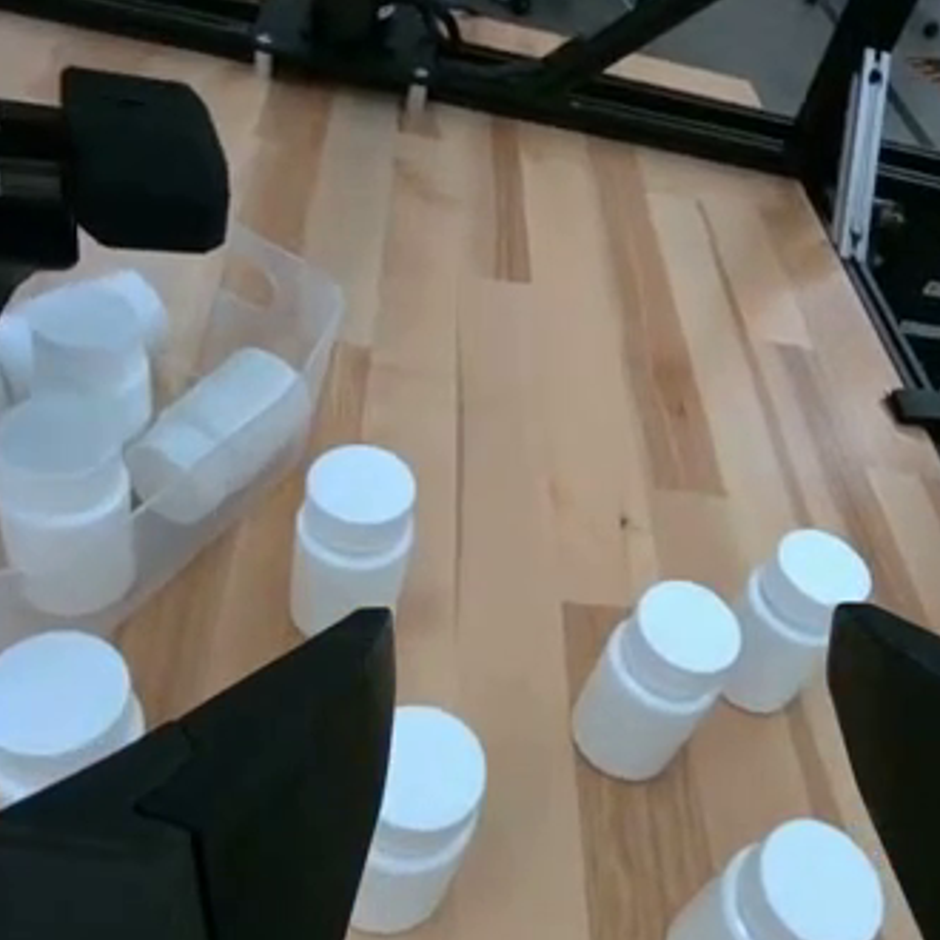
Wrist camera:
Looking at the bottle located at 676,645, how wide is it?
A) 4 cm
B) 2 cm
A
